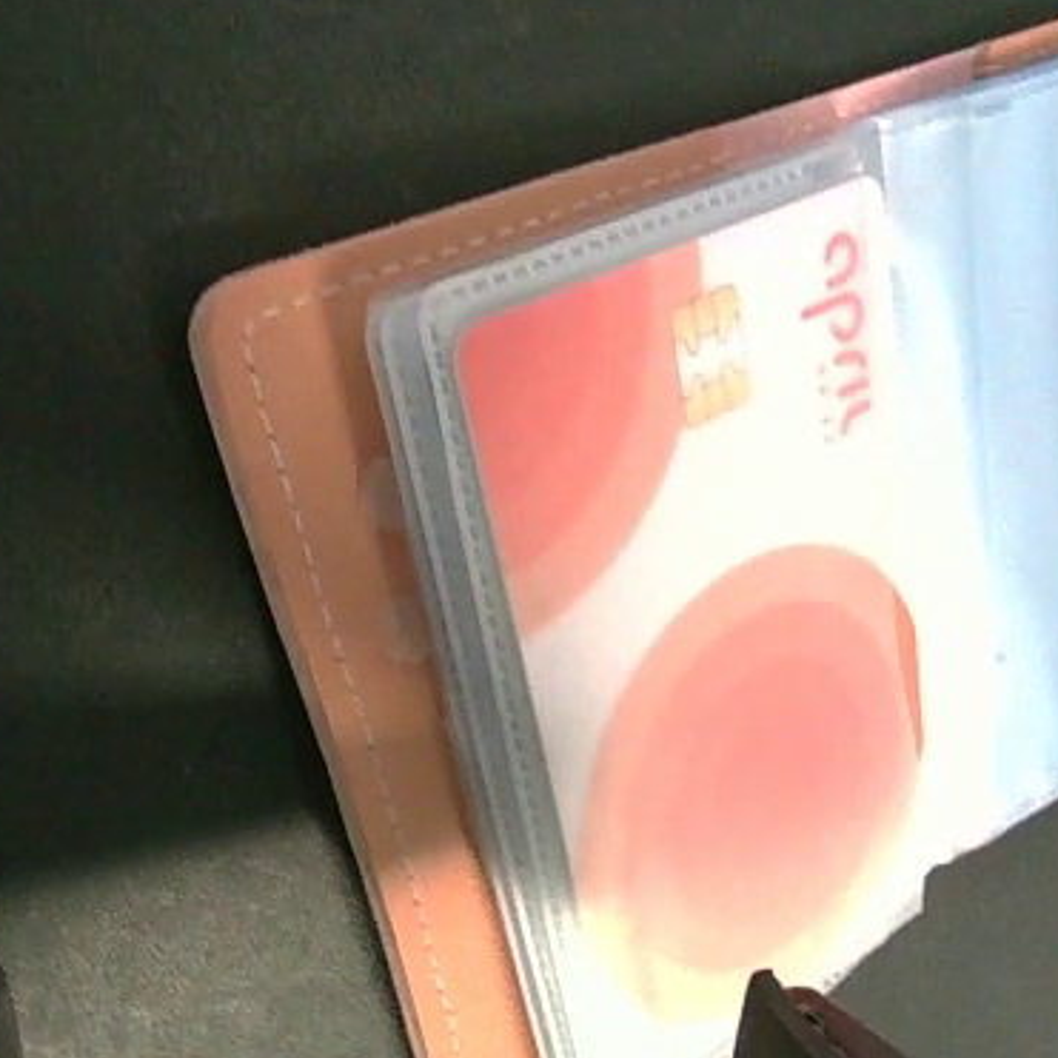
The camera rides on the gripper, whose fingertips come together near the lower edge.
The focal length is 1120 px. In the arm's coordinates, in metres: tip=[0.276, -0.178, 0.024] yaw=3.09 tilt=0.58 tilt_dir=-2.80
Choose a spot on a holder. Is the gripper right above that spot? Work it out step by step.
Holder: at (449, 933)
Going straight down, the gripper lands at: (287, 956)
Gap right in the picture: about 0.015 m
Gap up in the picture: about 0.002 m
Picture right, in the arm's axes = (cos(yaw), sin(yaw)) = (cos(3.09), sin(3.09)) = (-0.999, 0.052)
Picture up, in the arm's axes = (-sin(yaw), cos(yaw)) = (-0.052, -0.999)
Move = gap right * picture right + gap up * picture up = 0.015 * (-0.999, 0.052) + 0.002 * (-0.052, -0.999) = (-0.015, -0.001) m
New position = tip + move = (0.276, -0.178) + (-0.015, -0.001) = (0.261, -0.179) m
Distance to move = sqrt((-0.015)^2 + (-0.001)^2) = 0.015 m
Lined up (within 0.02 m)? 0.015 < 0.02, so yes
